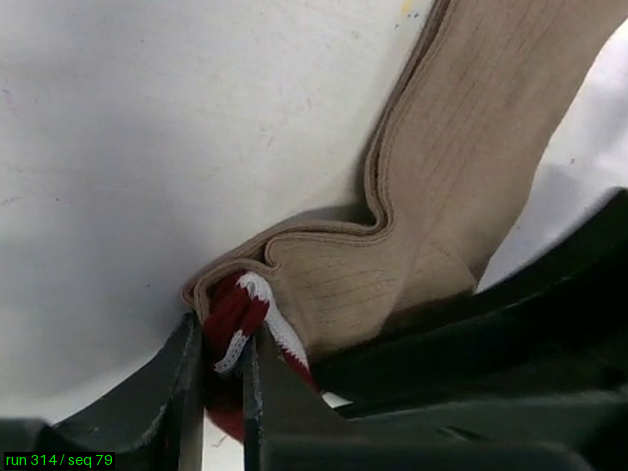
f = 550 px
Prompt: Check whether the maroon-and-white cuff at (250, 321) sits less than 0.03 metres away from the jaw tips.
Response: yep

